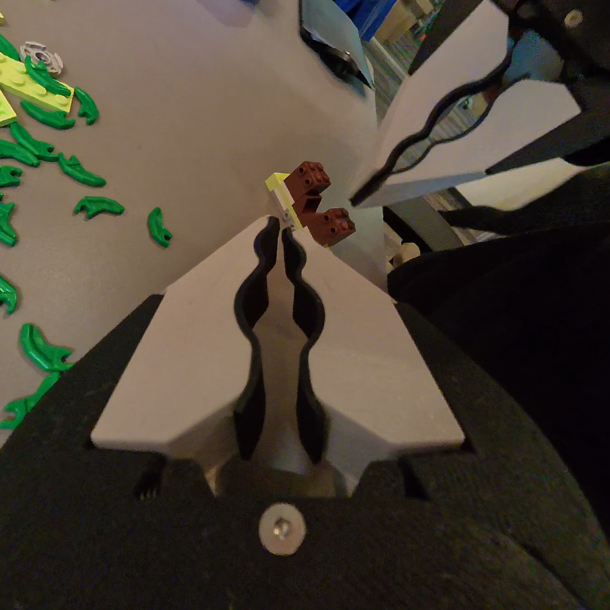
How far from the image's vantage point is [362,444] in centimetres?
7.0

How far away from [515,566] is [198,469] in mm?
43

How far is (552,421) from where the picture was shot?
0.22 meters

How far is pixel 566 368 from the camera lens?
228 mm

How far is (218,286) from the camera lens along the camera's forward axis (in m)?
0.10

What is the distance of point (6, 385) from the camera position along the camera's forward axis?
0.11 m

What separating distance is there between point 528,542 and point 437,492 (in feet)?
0.04

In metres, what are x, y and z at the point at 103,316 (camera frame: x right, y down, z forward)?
(-0.073, 0.003, 0.137)

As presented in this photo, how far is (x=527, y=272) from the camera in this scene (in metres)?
0.28

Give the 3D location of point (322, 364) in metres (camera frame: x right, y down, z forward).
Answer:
(0.003, 0.011, 0.080)

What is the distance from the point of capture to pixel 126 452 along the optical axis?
0.07 meters

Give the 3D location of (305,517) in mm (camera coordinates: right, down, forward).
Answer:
(0, 27, 55)

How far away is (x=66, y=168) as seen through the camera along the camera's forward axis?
0.470 feet

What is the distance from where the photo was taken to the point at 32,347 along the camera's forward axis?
0.378ft
